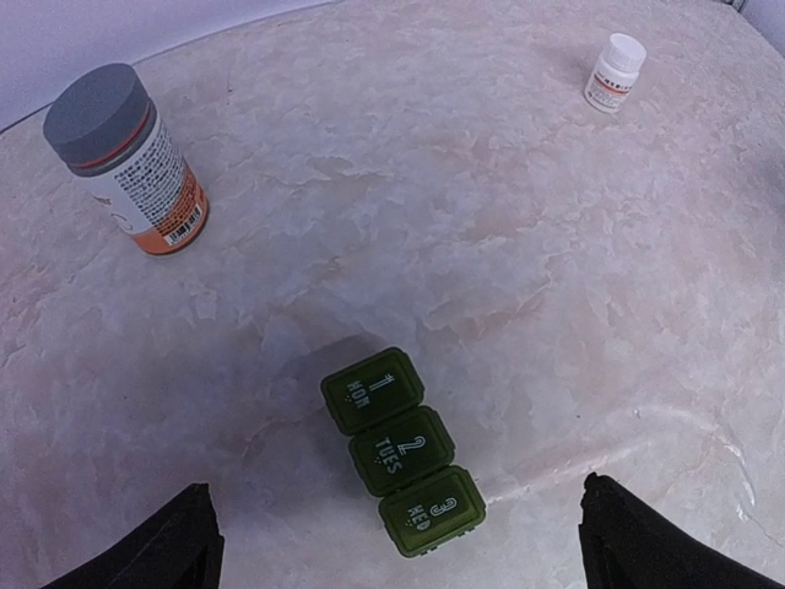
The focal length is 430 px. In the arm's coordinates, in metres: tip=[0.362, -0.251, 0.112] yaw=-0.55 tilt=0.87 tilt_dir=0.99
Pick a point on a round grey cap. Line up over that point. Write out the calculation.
Round grey cap: at (99, 111)
Spot straight below the gripper: (393, 495)
Offset right in the picture ≈ -0.124 m
Offset up in the picture ≈ 0.141 m
Picture right, in the arm's axes = (cos(yaw), sin(yaw)) = (cos(-0.55), sin(-0.55)) = (0.853, -0.523)
Picture up, in the arm's axes = (-sin(yaw), cos(yaw)) = (0.523, 0.853)
Move = offset right × picture right + offset up × picture up = -0.124 × (0.853, -0.523) + 0.141 × (0.523, 0.853) = (-0.032, 0.185) m
New position = tip + move = (0.362, -0.251) + (-0.032, 0.185) = (0.330, -0.066) m
Distance to move = √((-0.032)² + 0.185²) = 0.188 m
Lined up before moving (within 0.02 m)? 0.188 ≥ 0.02, so no
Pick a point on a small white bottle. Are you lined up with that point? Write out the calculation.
Small white bottle: at (617, 68)
Spot straight below the gripper: (393, 495)
Offset right in the picture ≈ 0.163 m
Offset up in the picture ≈ 0.252 m
Picture right, in the arm's axes = (cos(yaw), sin(yaw)) = (cos(-0.55), sin(-0.55)) = (0.853, -0.523)
Picture up, in the arm's axes = (-sin(yaw), cos(yaw)) = (0.523, 0.853)
Move = offset right × picture right + offset up × picture up = 0.163 × (0.853, -0.523) + 0.252 × (0.523, 0.853) = (0.271, 0.130) m
New position = tip + move = (0.362, -0.251) + (0.271, 0.130) = (0.633, -0.121) m
Distance to move = √(0.271² + 0.130²) = 0.301 m
Lined up (within 0.02 m)? 0.301 ≥ 0.02, so no
